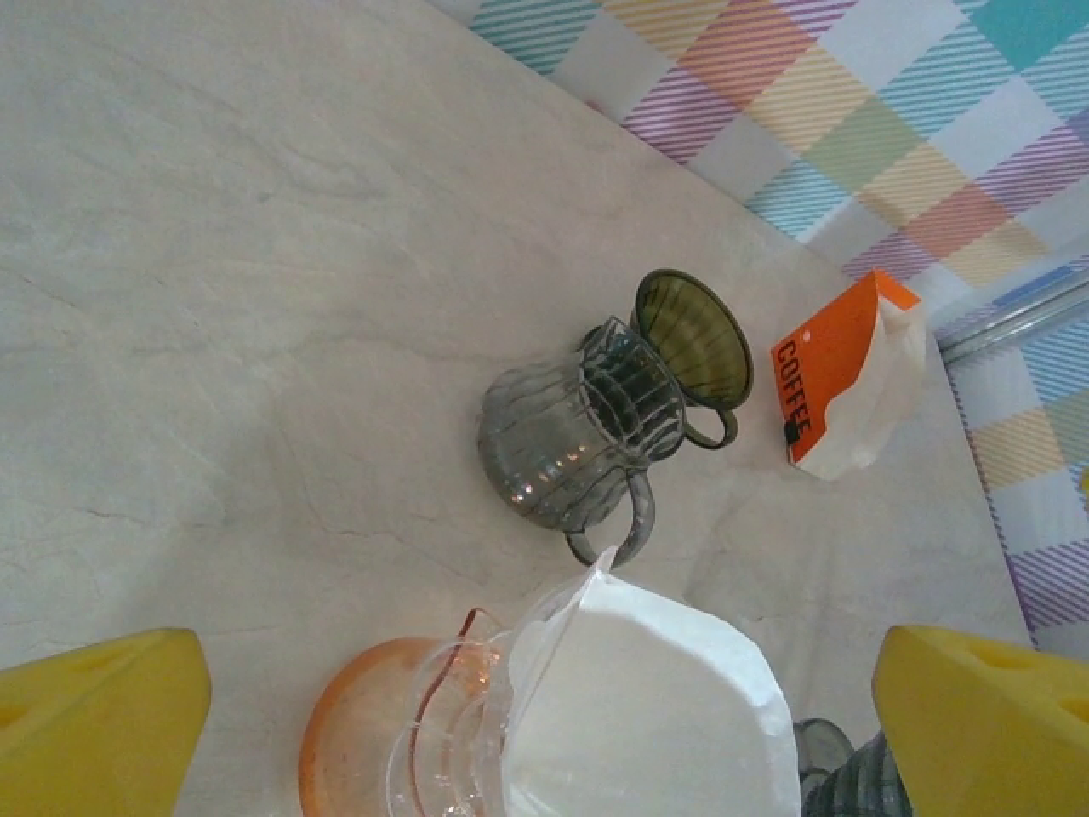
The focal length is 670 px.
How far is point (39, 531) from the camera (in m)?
0.269
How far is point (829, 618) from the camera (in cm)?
53.6
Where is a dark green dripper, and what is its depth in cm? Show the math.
Pixel: (689, 332)
Opposite edges: (658, 271), (736, 429)
Size in pixels = sqrt((736 - 658)^2 + (429 - 271)^2) = 176 px
Actual size: about 11.9 cm
Distance from the camera = focal length * actual size / size in pixels = 670 * 11.9 / 176 = 45.3 cm
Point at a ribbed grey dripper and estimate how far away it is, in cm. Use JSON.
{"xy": [868, 785], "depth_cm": 25.9}
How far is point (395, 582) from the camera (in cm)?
34.5
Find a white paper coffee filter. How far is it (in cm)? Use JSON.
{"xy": [655, 715], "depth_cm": 22.2}
